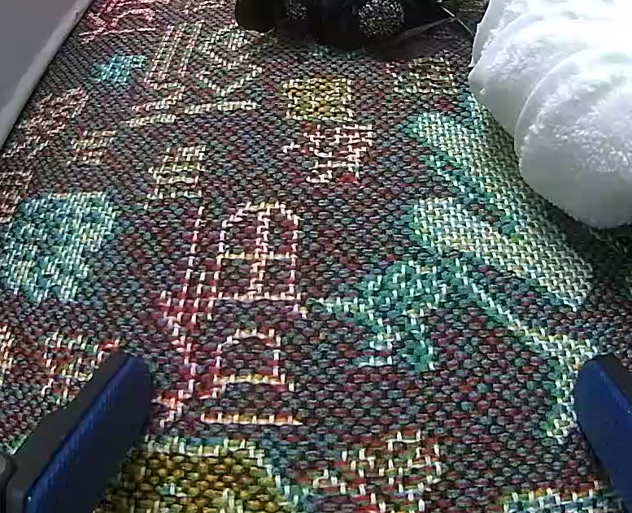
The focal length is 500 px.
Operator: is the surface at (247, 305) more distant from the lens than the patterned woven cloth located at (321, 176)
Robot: no
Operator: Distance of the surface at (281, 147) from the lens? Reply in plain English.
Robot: The surface at (281, 147) appears at a camera distance of 17.7 cm.
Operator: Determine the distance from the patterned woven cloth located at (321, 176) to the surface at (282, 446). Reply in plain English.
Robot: The distance from the patterned woven cloth located at (321, 176) to the surface at (282, 446) is 8.9 cm.
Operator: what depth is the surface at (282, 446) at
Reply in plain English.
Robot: The z-distance from the camera to the surface at (282, 446) is 12.4 cm.
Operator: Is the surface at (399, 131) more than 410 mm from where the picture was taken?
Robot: no
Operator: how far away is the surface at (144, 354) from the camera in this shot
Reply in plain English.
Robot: The distance from the camera to the surface at (144, 354) is 13.9 cm.
